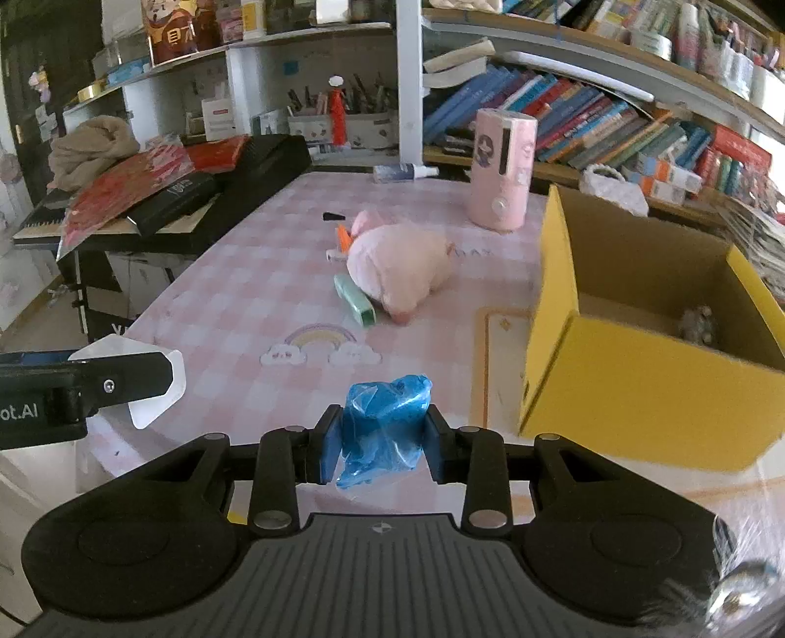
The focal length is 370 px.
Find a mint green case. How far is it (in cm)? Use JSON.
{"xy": [355, 300], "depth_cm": 33.1}
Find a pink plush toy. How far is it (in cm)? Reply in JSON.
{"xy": [398, 267], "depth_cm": 31.2}
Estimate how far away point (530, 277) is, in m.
0.398
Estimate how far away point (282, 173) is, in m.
0.626
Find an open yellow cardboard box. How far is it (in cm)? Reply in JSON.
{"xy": [637, 392], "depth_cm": 18.0}
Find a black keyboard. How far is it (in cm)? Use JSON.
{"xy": [235, 192], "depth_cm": 54.1}
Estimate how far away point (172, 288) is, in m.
0.397
